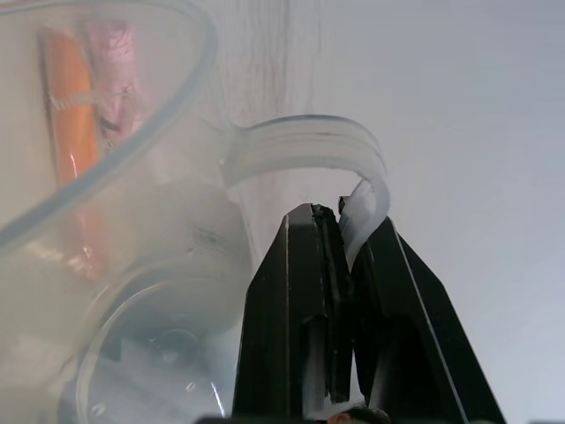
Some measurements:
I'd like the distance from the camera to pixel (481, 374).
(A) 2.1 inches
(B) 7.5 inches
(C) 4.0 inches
(A)
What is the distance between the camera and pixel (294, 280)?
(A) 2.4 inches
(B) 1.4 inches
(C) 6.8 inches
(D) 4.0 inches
(A)
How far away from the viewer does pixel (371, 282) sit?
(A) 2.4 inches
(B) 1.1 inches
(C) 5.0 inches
(A)
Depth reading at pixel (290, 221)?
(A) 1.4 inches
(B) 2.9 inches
(B)
